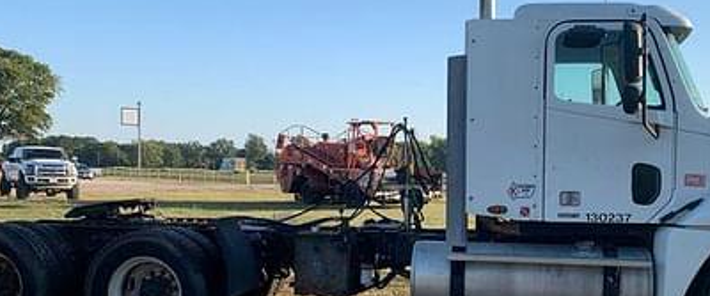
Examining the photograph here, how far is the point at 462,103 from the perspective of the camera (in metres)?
7.16

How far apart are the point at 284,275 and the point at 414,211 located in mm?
1299

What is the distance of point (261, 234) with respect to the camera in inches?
313

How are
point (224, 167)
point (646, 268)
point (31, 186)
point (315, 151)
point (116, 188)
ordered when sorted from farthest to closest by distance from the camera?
point (224, 167) → point (116, 188) → point (31, 186) → point (315, 151) → point (646, 268)

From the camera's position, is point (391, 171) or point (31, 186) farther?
point (31, 186)

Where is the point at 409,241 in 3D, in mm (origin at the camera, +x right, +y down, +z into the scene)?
(456, 792, 7841)

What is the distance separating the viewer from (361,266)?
789cm

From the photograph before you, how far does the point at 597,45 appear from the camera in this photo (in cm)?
685

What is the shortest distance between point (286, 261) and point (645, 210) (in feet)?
10.0

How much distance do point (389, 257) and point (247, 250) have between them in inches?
47.5

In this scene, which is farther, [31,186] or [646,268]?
[31,186]

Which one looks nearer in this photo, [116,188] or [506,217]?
[506,217]

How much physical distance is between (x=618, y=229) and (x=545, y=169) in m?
0.76

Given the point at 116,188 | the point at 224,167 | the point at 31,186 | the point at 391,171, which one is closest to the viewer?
the point at 391,171

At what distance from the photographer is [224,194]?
38.1 meters

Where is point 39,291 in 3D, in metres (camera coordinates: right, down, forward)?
(-2.45, 1.12, 7.43)

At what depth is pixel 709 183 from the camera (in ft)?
22.2

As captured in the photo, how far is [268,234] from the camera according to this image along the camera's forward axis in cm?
798

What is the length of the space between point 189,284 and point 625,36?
3682 millimetres

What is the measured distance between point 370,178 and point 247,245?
1672 mm

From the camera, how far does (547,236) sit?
728 centimetres

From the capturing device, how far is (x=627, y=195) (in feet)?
22.5

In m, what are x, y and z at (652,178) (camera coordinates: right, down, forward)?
(2.21, 0.22, 6.84)
